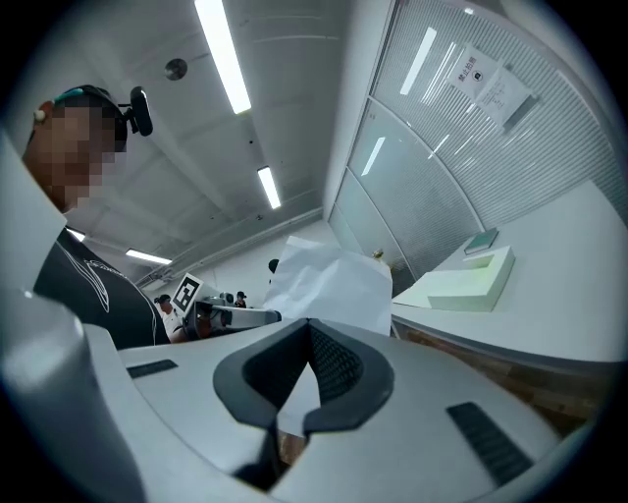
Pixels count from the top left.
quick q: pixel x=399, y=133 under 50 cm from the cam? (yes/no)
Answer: No.
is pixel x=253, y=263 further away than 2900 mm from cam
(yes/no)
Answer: Yes.
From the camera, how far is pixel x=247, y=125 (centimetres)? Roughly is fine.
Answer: 209 cm.
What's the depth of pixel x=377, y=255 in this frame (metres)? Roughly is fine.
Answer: 2.04 m.
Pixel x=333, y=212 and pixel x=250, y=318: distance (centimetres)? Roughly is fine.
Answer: 372 cm.
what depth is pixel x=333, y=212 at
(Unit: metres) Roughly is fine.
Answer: 3.73 m.
